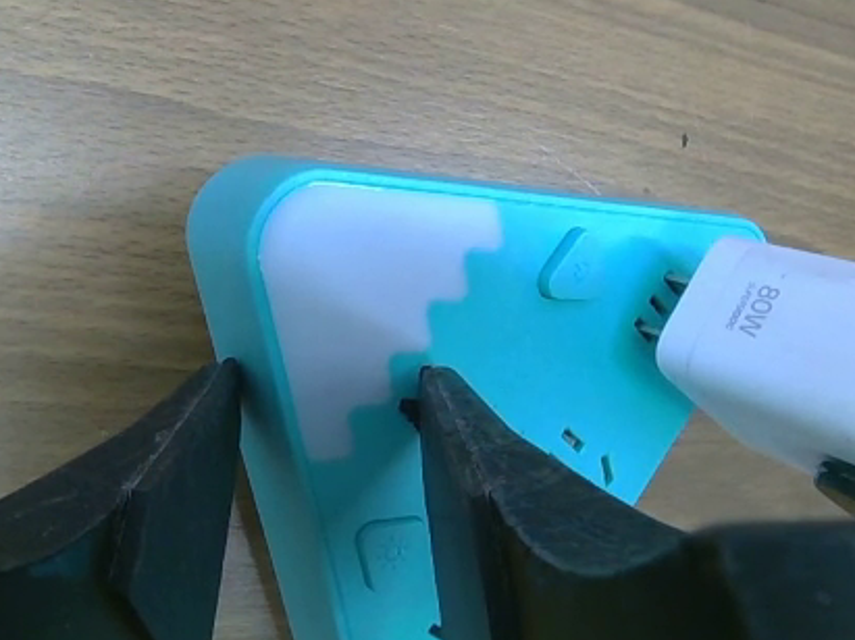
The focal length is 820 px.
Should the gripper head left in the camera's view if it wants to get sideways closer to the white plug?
no
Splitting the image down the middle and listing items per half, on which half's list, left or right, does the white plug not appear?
left
